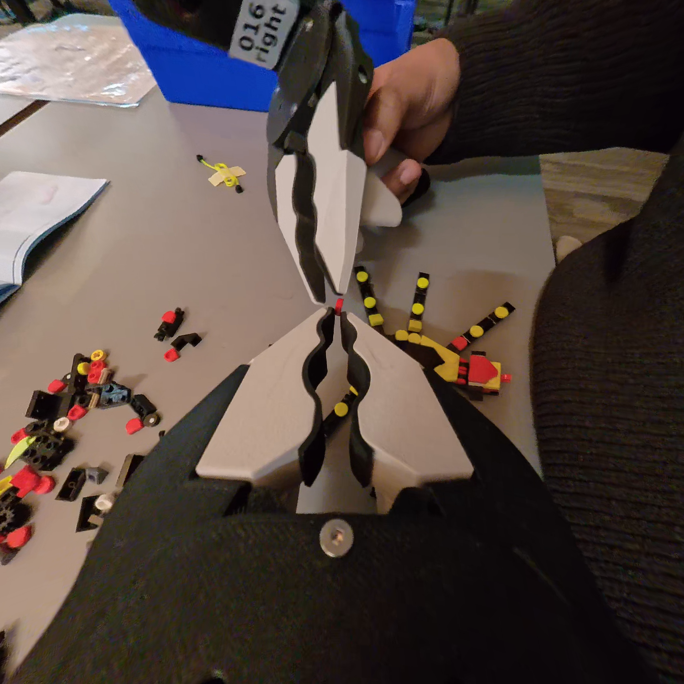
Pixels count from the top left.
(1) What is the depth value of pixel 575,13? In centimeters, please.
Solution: 18.2 cm.
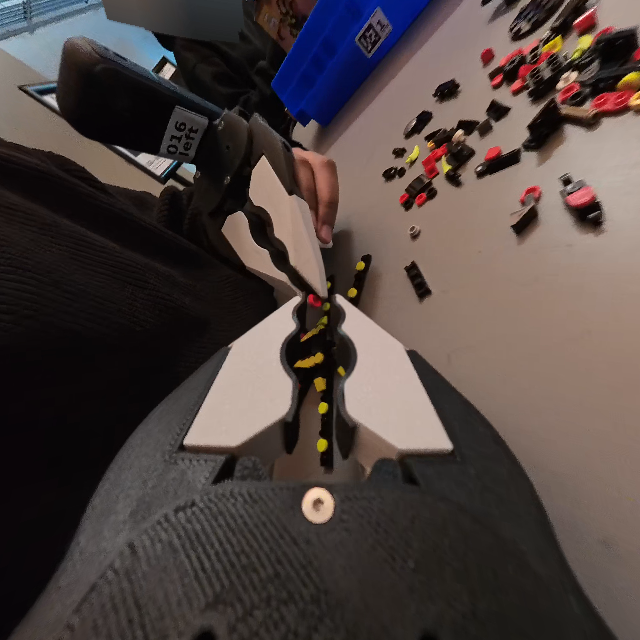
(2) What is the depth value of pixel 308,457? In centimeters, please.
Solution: 19.4 cm.
